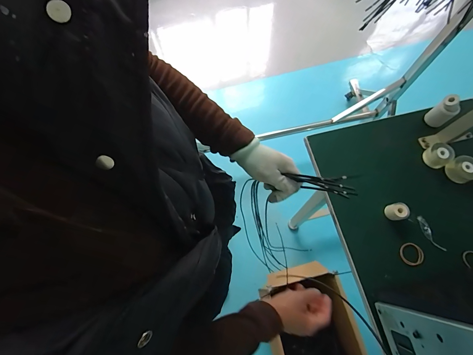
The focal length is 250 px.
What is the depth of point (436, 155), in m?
0.565
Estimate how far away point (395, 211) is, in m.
0.524
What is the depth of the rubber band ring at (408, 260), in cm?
52.7
